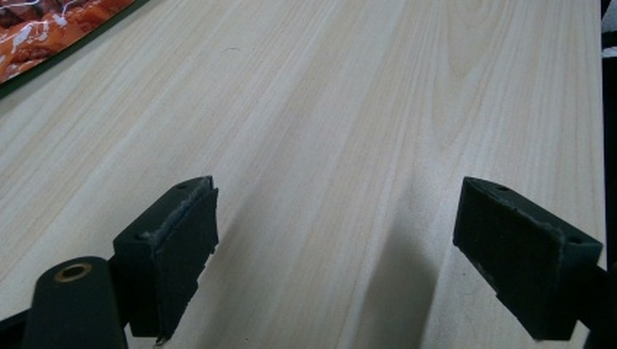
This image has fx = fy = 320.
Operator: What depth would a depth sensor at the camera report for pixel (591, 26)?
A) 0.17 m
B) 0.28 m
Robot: A) 0.17 m
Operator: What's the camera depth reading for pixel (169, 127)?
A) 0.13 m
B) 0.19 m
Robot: A) 0.13 m
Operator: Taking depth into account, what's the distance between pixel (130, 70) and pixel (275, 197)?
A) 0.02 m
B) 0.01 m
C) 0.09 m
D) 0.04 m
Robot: C) 0.09 m
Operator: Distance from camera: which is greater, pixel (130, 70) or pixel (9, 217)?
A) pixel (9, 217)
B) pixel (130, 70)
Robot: B) pixel (130, 70)
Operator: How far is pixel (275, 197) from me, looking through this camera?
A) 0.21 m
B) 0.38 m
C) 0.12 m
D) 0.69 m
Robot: C) 0.12 m
